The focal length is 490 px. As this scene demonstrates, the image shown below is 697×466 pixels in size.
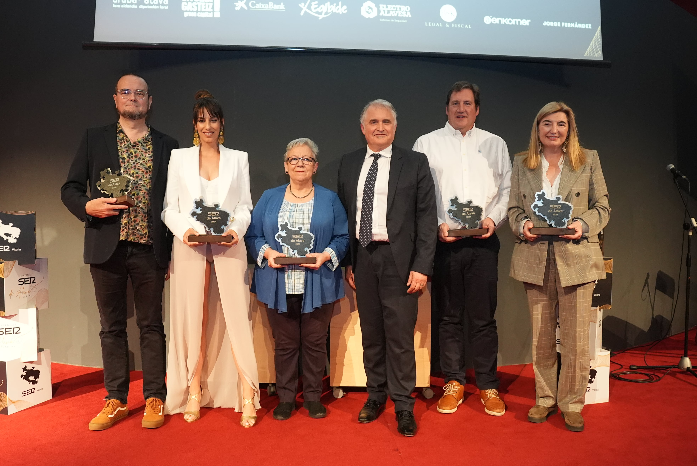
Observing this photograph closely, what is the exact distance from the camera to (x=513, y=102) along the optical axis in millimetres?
4086

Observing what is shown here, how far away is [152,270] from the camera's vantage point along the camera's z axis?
114 inches

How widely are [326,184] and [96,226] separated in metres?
1.74

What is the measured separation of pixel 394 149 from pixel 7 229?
8.24 ft

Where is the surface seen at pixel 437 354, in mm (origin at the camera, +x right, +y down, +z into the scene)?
(720, 984, 4004)

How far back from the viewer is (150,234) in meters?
2.87

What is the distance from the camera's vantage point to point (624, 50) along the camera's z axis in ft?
14.2

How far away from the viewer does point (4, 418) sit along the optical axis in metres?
2.98

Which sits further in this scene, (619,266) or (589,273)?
(619,266)

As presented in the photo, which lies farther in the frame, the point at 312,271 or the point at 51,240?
the point at 51,240

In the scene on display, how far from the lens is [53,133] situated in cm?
391

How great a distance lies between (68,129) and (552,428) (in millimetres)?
4039

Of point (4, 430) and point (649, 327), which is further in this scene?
point (649, 327)

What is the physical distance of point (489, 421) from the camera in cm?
289

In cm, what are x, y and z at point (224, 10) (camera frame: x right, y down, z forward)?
(-95, -170, 378)

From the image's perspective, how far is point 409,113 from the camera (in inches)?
157

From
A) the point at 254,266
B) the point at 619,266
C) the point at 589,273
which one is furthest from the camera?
the point at 619,266

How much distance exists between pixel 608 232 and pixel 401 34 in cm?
248

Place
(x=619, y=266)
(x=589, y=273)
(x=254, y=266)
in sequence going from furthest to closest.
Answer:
1. (x=619, y=266)
2. (x=254, y=266)
3. (x=589, y=273)

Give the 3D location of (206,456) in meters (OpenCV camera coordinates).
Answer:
(-0.71, 1.12, 2.46)

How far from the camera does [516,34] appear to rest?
399 centimetres

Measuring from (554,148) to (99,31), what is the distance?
11.2 feet

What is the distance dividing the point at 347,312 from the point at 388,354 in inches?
24.4
